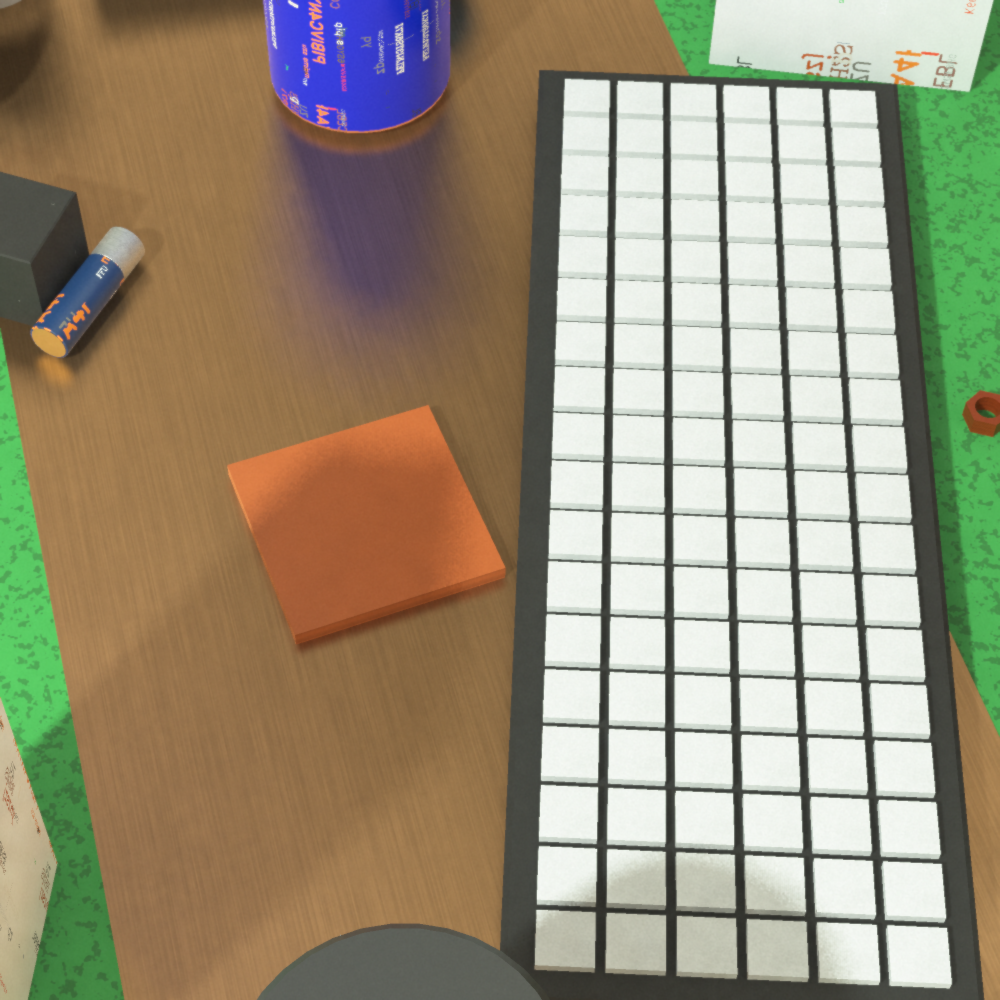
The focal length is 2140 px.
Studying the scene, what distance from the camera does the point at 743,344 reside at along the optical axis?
698 mm

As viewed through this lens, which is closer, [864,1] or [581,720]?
[581,720]

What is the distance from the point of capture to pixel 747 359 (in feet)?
2.278

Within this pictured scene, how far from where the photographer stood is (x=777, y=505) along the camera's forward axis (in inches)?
26.00

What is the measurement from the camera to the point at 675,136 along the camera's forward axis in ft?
2.470

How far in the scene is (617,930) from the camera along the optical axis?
57.7 centimetres

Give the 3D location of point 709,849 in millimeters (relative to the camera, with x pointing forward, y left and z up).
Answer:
(595, -58, -97)

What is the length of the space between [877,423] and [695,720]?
0.128 meters

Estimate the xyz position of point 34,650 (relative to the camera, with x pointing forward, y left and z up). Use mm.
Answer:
(646, 140, -45)

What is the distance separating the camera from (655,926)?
578 mm

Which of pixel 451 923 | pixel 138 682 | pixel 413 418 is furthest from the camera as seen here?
pixel 413 418

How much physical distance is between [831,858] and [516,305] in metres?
0.230

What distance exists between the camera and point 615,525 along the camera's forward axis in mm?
655

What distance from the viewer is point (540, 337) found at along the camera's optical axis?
27.65 inches

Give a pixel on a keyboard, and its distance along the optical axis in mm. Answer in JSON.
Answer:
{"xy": [730, 560], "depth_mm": 652}

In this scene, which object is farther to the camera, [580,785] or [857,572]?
[857,572]

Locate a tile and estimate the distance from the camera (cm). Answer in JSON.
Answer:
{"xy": [364, 523], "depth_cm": 66.8}

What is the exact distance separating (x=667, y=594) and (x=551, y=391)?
0.085 m

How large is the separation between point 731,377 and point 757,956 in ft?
0.658
